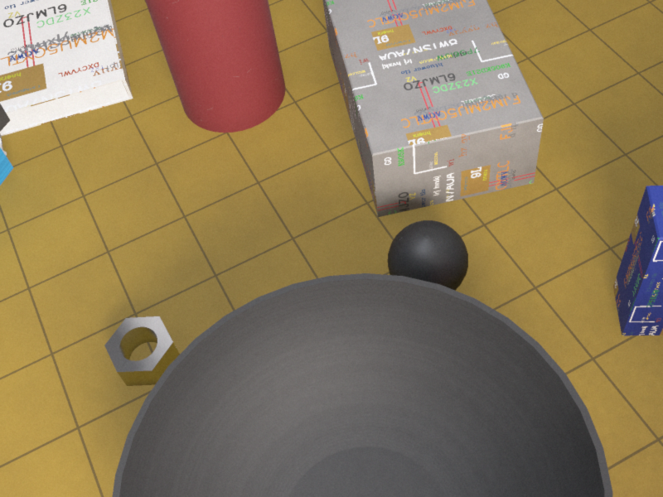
Could you tell me how far apart the nut near (133,339) and the ball near (429,254) really are? Measure in cm. A rough figure will do. Format: JSON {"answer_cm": 17}
From the spot at (101,475), how far is the box near (433,99)? Measure in cm. A rough figure will do. Format: JSON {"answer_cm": 26}
Straight-line distance, the spot at (607,317) to the spot at (350,320)? Measure in cm. A rough figure will do. Format: JSON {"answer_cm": 14}
The spot at (600,85) closer than the ball near (429,254)? Format: JSON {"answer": false}
What's the camera's distance to the nut near (133,339)? Measure in cm. A rough figure will do. Format: JSON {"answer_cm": 45}
Estimate the distance from the camera to the spot at (607,317). Measure in cm. A rough figure will do. Format: JSON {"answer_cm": 44}
What's the depth of the box near (433,99) in this frame? Measure in cm. A rough figure will do. Format: JSON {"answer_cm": 46}
Depth estimate for the spot at (528,143), please. Measure in cm. A rough figure will do. Format: JSON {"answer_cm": 46}
